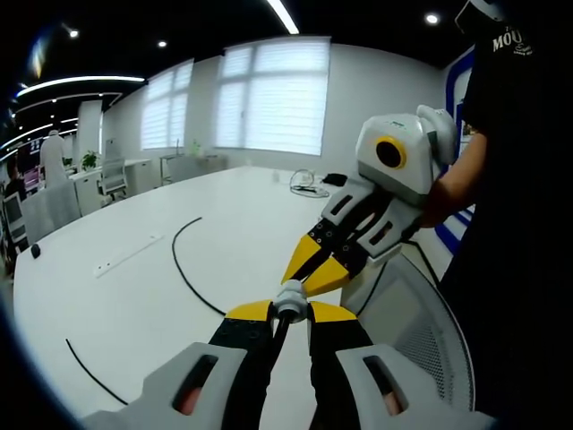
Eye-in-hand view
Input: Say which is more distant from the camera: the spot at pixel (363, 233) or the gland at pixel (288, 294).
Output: the spot at pixel (363, 233)
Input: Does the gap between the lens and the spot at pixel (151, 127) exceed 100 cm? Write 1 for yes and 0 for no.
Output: 1
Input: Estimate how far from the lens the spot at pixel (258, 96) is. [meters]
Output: 2.303 m
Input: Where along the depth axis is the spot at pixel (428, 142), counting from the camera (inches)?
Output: 4.1 in
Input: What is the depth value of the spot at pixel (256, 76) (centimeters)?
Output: 220.3 cm
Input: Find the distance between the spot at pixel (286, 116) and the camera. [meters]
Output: 2.297 m
